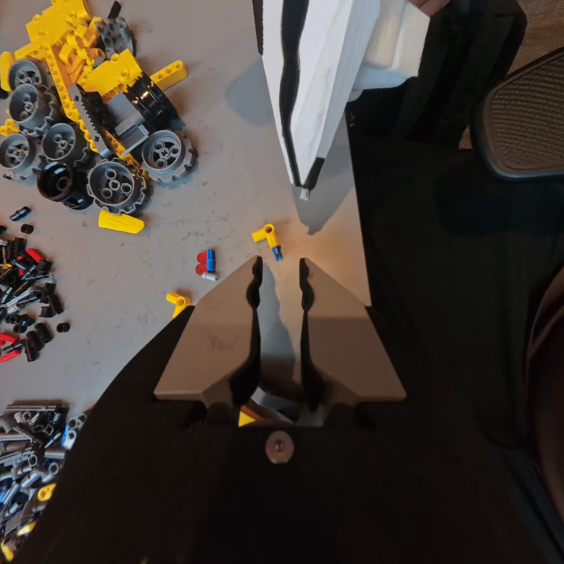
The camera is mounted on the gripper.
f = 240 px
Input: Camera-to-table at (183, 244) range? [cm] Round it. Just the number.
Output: 17
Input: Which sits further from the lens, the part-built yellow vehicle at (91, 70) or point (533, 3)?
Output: point (533, 3)
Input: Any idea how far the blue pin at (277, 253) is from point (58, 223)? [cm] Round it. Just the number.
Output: 18
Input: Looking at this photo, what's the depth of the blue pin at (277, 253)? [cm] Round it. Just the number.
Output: 16
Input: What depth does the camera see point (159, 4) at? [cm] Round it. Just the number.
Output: 20
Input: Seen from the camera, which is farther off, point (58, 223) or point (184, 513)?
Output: point (58, 223)
